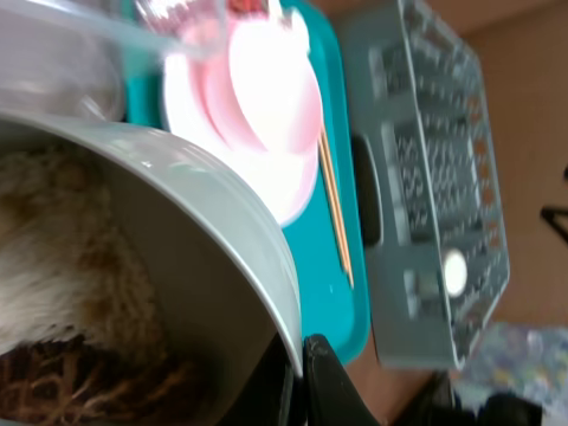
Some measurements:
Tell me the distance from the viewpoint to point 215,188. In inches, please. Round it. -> about 4 in
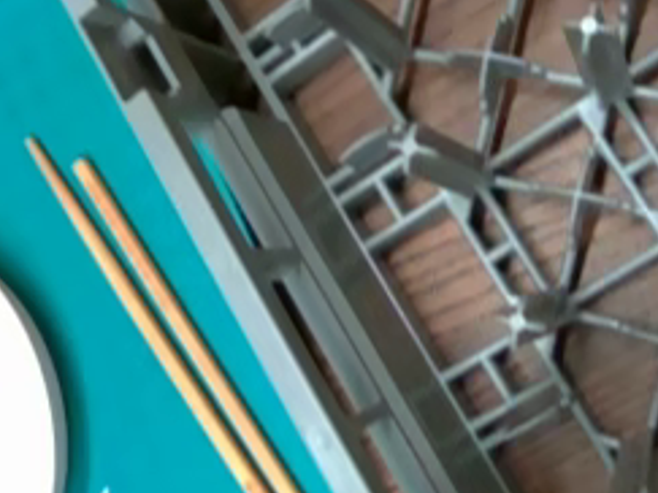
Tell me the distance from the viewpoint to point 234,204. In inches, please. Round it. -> about 10 in
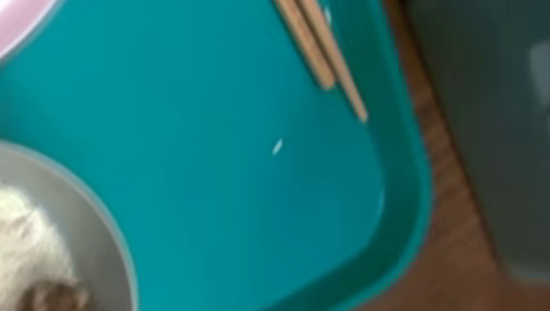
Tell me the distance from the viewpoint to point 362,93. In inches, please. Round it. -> about 13 in
